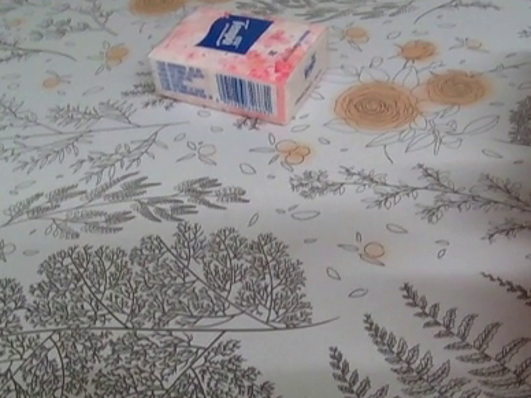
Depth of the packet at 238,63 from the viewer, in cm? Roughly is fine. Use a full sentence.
Seen from the camera, the packet at 238,63 lies at a depth of 24 cm.
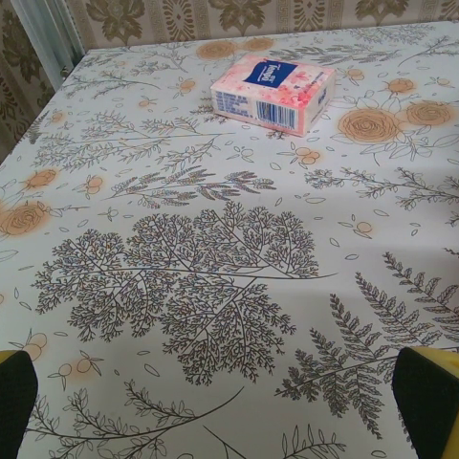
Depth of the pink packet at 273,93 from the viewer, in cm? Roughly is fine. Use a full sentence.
Seen from the camera, the pink packet at 273,93 lies at a depth of 25 cm.
